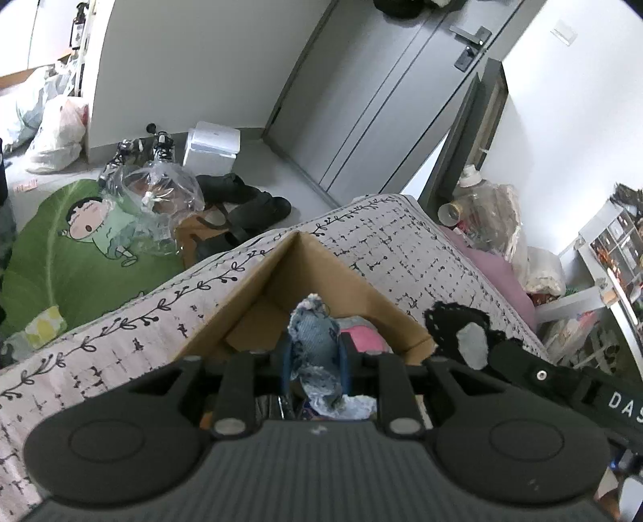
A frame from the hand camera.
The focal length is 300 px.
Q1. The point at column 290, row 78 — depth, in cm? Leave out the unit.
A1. 126.4

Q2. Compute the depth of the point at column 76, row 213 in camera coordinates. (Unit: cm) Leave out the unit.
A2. 70.7

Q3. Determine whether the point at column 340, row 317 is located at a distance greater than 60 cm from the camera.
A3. no

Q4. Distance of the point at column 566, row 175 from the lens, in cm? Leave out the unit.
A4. 72.8

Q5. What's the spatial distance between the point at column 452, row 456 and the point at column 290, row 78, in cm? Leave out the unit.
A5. 156.6

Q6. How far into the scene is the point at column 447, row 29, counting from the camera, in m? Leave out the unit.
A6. 0.776

